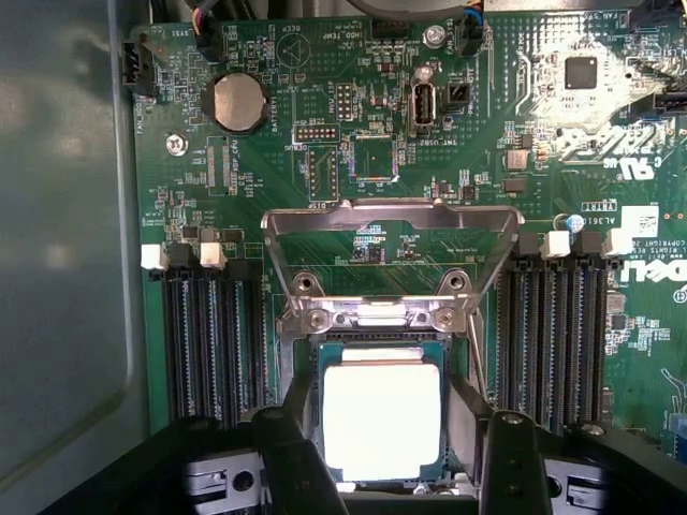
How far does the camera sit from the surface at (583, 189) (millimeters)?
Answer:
151
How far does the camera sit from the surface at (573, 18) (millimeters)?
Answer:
146
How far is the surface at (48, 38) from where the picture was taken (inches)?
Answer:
5
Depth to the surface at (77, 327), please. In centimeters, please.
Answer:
13
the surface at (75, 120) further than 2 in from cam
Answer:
Yes.
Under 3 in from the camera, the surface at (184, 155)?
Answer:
No.
